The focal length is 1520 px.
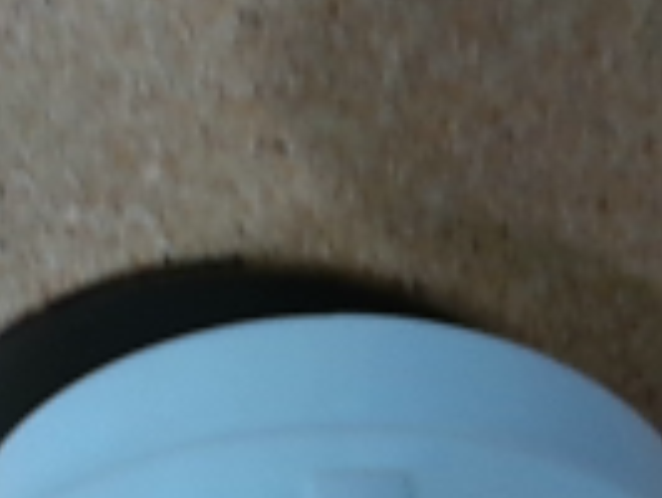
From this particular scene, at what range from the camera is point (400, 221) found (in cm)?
23.0

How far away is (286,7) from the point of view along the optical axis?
20.7 cm

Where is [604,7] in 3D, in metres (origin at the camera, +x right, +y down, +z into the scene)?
(0.037, -0.032, 0.209)

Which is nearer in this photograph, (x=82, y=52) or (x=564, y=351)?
(x=82, y=52)

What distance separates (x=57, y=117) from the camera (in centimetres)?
21.6

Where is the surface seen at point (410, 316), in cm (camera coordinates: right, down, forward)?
(1.2, 1.0, 23.5)

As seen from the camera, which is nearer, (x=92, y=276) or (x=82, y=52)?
(x=82, y=52)

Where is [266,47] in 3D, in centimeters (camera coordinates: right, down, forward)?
(-0.9, -2.8, 21.1)

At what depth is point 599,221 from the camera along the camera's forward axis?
231 millimetres

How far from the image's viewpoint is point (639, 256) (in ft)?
0.773

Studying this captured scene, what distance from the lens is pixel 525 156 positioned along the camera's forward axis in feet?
0.733

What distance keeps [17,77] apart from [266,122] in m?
0.036

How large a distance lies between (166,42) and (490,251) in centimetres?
6.0

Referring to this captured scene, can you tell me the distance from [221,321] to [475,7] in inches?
2.24

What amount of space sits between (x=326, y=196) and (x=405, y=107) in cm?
1.9

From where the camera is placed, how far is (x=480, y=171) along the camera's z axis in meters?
0.225

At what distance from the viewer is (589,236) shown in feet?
0.764

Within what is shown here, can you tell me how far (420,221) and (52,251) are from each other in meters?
0.056

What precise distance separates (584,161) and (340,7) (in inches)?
1.73

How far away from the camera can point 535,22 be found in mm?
210
